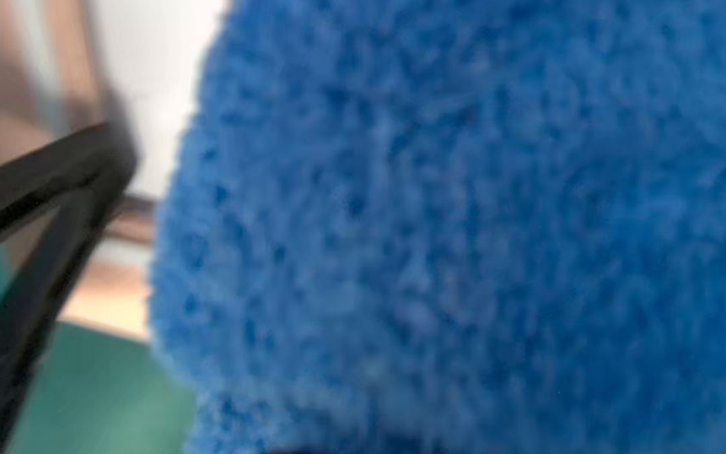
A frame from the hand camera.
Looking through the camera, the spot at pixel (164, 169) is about 14.5 cm away.
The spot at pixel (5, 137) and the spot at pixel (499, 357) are 13.1 cm apart.
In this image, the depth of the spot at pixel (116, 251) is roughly 15.0 cm.
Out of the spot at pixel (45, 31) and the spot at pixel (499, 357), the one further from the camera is the spot at pixel (45, 31).
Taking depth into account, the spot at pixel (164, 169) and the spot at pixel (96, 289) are 3.4 cm apart.
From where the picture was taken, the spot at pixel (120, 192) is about 14.3 cm away.
